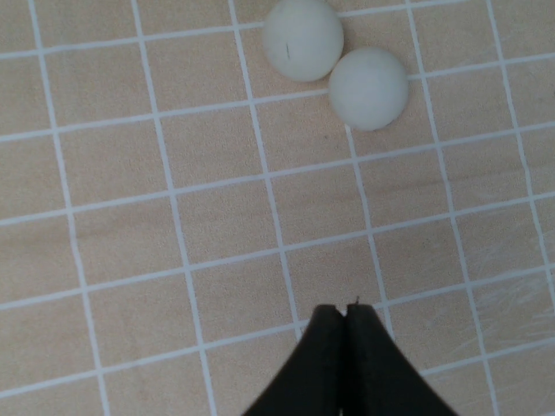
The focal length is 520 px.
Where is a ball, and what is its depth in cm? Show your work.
Location: (303, 29)
Opposite edges: (262, 40), (343, 40)
Span in the image = 343 − 262 = 81 px
Actual span ≈ 3.8 cm
Distance = focal length × actual span / span in the image = 520 × 3.8 / 81 = 24.4 cm
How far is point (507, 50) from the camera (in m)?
0.296
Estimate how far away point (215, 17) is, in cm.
26.9
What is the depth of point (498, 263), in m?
0.286
